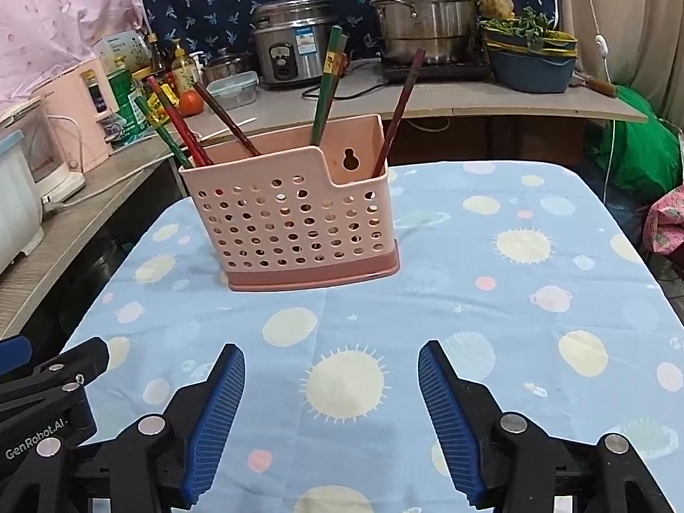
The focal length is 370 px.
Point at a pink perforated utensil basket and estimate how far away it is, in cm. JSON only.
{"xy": [300, 215], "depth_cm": 32.7}
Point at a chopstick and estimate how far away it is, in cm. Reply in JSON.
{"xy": [420, 52], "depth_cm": 29.0}
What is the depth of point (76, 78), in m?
0.604
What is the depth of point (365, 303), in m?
0.344
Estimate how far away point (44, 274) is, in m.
0.382
